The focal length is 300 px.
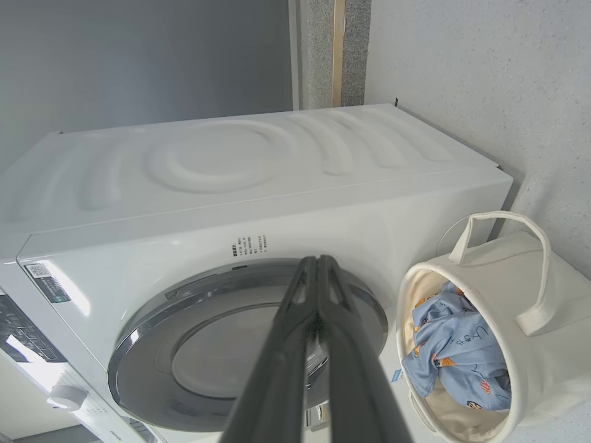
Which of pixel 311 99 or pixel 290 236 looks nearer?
pixel 290 236

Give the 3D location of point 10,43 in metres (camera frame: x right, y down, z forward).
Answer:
(-0.856, -0.533, 0.958)

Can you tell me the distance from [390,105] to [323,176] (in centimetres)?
57.2

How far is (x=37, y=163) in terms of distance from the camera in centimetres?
55.7

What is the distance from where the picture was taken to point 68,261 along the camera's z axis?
15.97 inches

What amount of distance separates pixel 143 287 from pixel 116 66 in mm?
958

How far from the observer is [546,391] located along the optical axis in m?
0.32

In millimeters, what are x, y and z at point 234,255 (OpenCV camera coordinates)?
(-90, 51, 453)

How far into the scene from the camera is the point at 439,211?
49.8 centimetres

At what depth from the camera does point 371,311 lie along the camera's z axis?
526 millimetres

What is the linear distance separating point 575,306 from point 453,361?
18.2 centimetres

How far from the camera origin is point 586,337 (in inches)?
12.83

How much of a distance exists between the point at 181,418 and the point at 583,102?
35.84 inches

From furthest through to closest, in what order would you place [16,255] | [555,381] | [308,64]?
[308,64]
[16,255]
[555,381]

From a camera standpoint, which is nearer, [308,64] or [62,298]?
[62,298]

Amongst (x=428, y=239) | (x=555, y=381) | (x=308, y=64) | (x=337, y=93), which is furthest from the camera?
(x=308, y=64)

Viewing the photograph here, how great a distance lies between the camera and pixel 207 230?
0.42 m

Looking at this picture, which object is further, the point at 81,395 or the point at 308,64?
the point at 308,64

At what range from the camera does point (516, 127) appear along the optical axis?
0.52m

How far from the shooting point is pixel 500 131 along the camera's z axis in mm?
561

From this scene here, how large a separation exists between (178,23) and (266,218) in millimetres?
1010

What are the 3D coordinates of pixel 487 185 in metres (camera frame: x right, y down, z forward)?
(0.328, -0.063, 0.495)

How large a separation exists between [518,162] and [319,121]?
45.0cm
